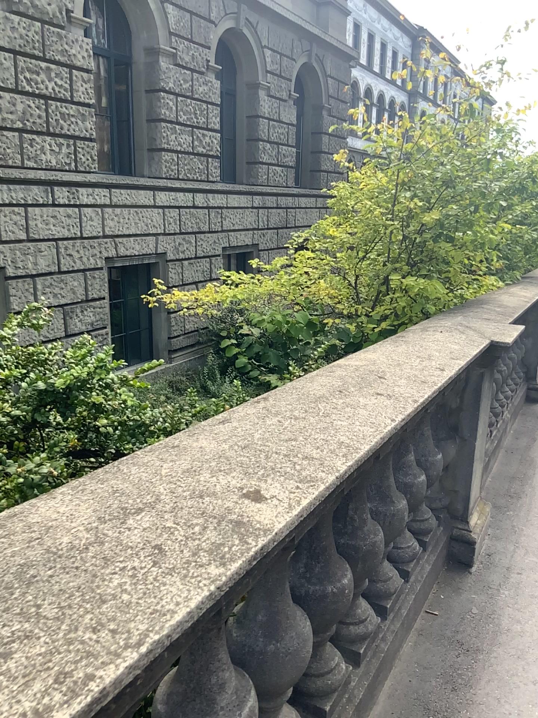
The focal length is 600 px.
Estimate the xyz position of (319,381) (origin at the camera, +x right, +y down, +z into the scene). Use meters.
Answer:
(0.13, 0.08, 1.54)

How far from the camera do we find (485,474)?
3.77 metres

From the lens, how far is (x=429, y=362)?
1871 mm

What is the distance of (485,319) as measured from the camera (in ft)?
8.50

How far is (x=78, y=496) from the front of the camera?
2.80 feet

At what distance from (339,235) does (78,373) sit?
266 centimetres

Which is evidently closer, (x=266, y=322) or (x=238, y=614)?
(x=238, y=614)

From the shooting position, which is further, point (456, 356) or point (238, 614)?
point (456, 356)

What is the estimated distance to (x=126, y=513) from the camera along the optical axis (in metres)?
0.81

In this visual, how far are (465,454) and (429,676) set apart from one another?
1.07 meters

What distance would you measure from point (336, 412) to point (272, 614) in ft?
1.49

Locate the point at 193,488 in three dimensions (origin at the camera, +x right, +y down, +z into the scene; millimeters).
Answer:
(-113, 206, 900)

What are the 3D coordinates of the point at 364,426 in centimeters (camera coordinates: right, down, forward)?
(20, 16, 125)

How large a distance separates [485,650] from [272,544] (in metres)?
1.77

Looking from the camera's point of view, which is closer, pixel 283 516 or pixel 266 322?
pixel 283 516

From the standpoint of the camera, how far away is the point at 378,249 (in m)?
3.80

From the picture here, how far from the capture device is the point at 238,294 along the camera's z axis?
4.02 metres

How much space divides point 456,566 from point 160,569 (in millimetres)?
2363

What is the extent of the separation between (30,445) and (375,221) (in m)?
2.72

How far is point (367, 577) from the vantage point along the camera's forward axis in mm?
1821

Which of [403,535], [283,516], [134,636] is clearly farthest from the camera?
[403,535]

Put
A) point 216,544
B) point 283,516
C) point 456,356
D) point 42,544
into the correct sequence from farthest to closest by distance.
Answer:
point 456,356, point 283,516, point 216,544, point 42,544

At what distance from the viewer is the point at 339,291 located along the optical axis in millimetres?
3812
